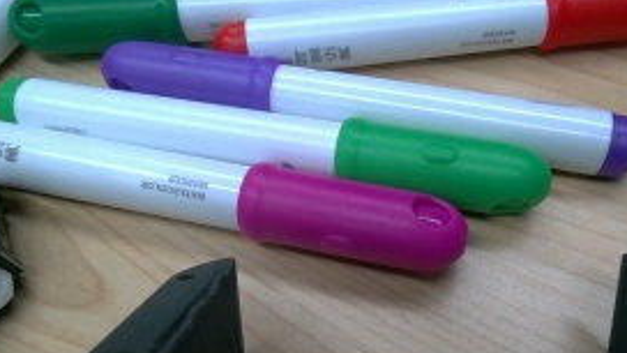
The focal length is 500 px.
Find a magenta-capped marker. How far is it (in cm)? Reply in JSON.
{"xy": [243, 199], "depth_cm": 10.5}
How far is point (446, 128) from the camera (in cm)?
11.7
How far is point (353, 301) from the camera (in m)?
0.11
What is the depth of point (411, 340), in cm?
10.7
